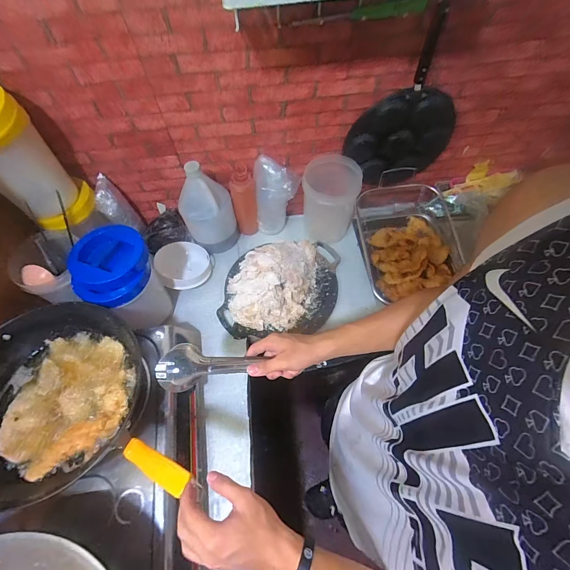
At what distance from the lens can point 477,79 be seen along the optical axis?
682 mm

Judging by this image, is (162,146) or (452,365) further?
(162,146)

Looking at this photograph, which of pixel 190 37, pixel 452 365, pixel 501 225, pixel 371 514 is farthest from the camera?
pixel 501 225

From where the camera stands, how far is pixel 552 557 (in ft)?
0.543

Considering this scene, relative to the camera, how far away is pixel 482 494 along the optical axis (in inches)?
8.46

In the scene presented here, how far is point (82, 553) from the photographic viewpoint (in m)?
0.430

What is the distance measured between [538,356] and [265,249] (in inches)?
28.56

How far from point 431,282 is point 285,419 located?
895mm

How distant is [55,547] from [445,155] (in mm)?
1189

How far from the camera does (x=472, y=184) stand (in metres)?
0.927

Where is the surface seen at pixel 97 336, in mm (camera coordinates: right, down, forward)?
(-427, 118, 682)

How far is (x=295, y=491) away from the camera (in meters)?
1.222

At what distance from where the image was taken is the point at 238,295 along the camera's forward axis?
0.853m

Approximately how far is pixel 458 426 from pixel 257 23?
703 millimetres

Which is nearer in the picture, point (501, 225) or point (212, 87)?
point (212, 87)

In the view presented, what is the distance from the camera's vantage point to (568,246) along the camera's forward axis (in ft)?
0.678

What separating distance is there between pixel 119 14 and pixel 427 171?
0.834 meters

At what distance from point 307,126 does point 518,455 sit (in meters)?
0.777

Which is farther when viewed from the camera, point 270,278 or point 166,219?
point 166,219

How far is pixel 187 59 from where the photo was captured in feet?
2.029

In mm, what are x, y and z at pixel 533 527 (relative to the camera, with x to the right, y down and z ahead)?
(147, 144, 177)

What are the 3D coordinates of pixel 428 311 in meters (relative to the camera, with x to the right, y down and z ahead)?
(0.160, 0.029, 0.334)

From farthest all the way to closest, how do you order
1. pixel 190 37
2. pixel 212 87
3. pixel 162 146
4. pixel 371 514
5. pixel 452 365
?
1. pixel 162 146
2. pixel 212 87
3. pixel 190 37
4. pixel 371 514
5. pixel 452 365
